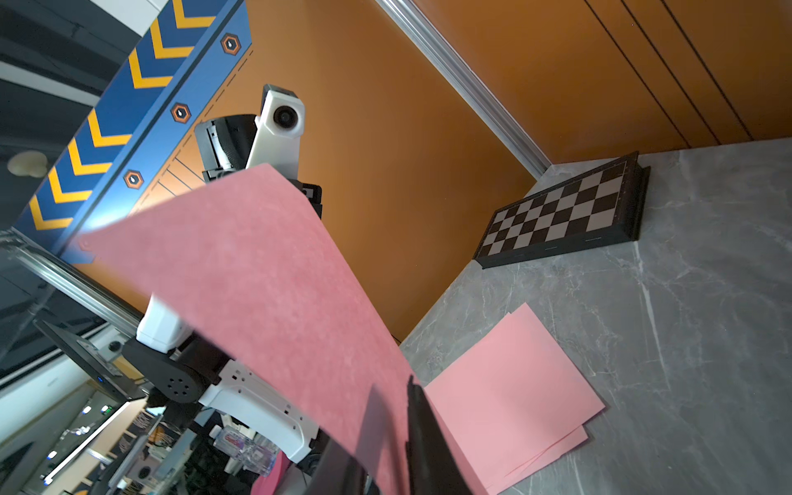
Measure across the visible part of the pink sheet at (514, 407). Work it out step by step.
Physical span ≈ 20.3 cm
Edges: (469, 349), (548, 449)
Span in pixels = √((548 − 469)² + (449 − 349)²) = 127 px
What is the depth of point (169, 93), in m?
0.667
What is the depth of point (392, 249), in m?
0.791
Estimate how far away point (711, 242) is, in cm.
32.7
